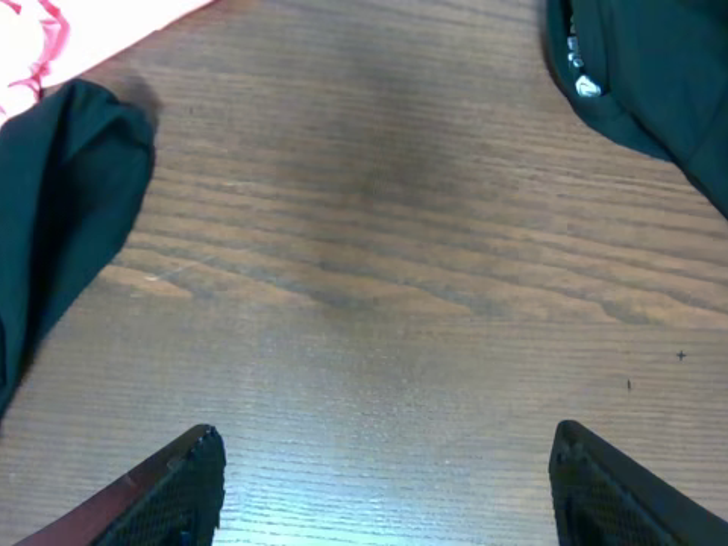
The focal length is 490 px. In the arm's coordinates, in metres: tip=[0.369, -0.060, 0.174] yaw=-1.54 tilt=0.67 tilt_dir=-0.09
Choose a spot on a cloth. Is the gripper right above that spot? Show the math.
Cloth: at (0, 247)
Spot straight below the gripper: (342, 402)
Offset right in the image ≈ -0.157 m
Offset up in the image ≈ 0.068 m
Image right, in the arm's axes = (cos(yaw), sin(yaw)) = (cos(-1.54), sin(-1.54)) = (0.031, -1.000)
Image up, in the arm's axes = (-sin(yaw), cos(yaw)) = (1.000, 0.031)
Move = offset right × image right + offset up × image up = -0.157 × (0.031, -1.000) + 0.068 × (1.000, 0.031) = (0.063, 0.159) m
New position = tip + move = (0.369, -0.060) + (0.063, 0.159) = (0.432, 0.099) m
Distance to move = √(0.063² + 0.159²) = 0.171 m
Lined up (within 0.02 m)? 0.171 ≥ 0.02, so no
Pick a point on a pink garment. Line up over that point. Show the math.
Pink garment: at (3, 47)
Spot straight below the gripper: (342, 402)
Offset right in the image ≈ -0.190 m
Offset up in the image ≈ 0.187 m
Image right, in the arm's axes = (cos(yaw), sin(yaw)) = (cos(-1.54), sin(-1.54)) = (0.031, -1.000)
Image up, in the arm's axes = (-sin(yaw), cos(yaw)) = (1.000, 0.031)
Move = offset right × image right + offset up × image up = -0.190 × (0.031, -1.000) + 0.187 × (1.000, 0.031) = (0.181, 0.196) m
New position = tip + move = (0.369, -0.060) + (0.181, 0.196) = (0.550, 0.136) m
Distance to move = √(0.181² + 0.196²) = 0.267 m
Lined up before moving (within 0.02 m)? 0.267 ≥ 0.02, so no
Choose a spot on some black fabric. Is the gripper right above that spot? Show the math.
Black fabric: at (725, 99)
Spot straight below the gripper: (342, 402)
Offset right in the image ≈ 0.229 m
Offset up in the image ≈ 0.182 m
Image right, in the arm's axes = (cos(yaw), sin(yaw)) = (cos(-1.54), sin(-1.54)) = (0.031, -1.000)
Image up, in the arm's axes = (-sin(yaw), cos(yaw)) = (1.000, 0.031)
Move = offset right × image right + offset up × image up = 0.229 × (0.031, -1.000) + 0.182 × (1.000, 0.031) = (0.189, -0.223) m
New position = tip + move = (0.369, -0.060) + (0.189, -0.223) = (0.558, -0.283) m
Distance to move = √(0.189² + (-0.223)²) = 0.292 m
Lined up (within 0.02 m)? 0.292 ≥ 0.02, so no
